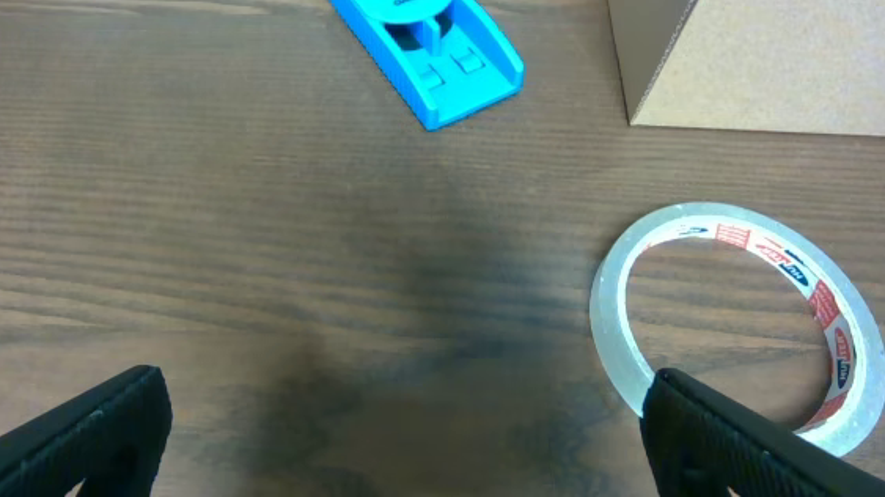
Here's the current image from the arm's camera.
Question: Is it correct to say that the tape roll sits farther from the camera than the blue eraser?
Answer: No

Question: After an up-down flip of the picture, where would the blue eraser sit relative to the tape roll: left or right?
Answer: Left

Question: If the tape roll should be pushed toward the blue eraser, do the fingers go on its left or right side in the camera image?
Answer: Right

Question: By the rule that equal-sized things look smaller with distance, which of two equal-sized objects at these positions would seem smallest, the tape roll or the blue eraser?
Answer: The blue eraser

Question: Suppose the image is a map with north at the bottom. Is the blue eraser north of the tape roll?
Answer: No

